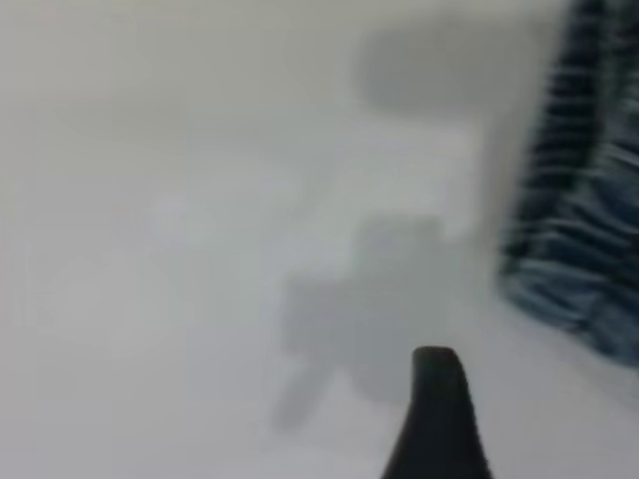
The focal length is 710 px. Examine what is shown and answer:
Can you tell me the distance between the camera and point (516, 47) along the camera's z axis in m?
0.205

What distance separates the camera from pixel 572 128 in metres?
0.201

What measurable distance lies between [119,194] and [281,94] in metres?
0.062

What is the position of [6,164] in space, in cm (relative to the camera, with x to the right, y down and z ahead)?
(-10.2, -2.5, 23.9)

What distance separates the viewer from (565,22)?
0.202 m

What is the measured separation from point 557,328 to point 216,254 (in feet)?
0.347

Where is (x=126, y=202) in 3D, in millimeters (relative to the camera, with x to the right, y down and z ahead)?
(-62, -12, 231)

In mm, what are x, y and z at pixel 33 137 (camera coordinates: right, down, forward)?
(-93, -33, 236)

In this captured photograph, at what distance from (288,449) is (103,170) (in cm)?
10.7

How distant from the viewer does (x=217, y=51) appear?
22.3 centimetres

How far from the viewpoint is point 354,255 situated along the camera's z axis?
0.218 meters

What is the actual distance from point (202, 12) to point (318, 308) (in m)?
0.099

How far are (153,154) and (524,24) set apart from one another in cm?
11.9

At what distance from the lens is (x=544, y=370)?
208 millimetres

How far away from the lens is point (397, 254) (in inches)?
8.46

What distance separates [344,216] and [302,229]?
0.014 meters

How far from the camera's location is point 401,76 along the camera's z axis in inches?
8.35

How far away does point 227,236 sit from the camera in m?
0.225
